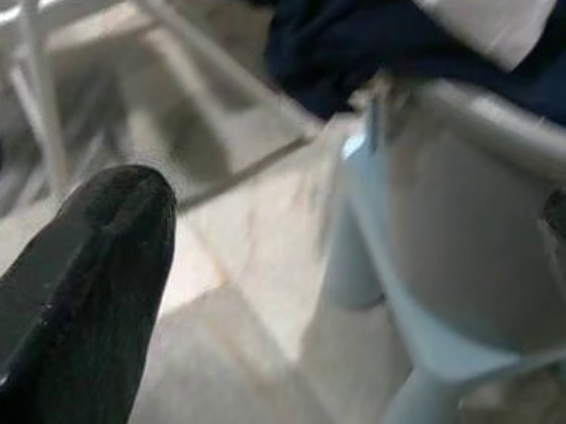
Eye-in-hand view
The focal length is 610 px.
The estimated depth of the pale blue stool @ (448, 359) from the camera is 57 cm.
Measured from the camera, the surface at (266, 169) is 107 cm away.
The surface at (138, 327) sits 9 cm from the camera.
Between the surface at (117, 272) and the surface at (123, 150), the greater distance from the camera belongs to the surface at (123, 150).
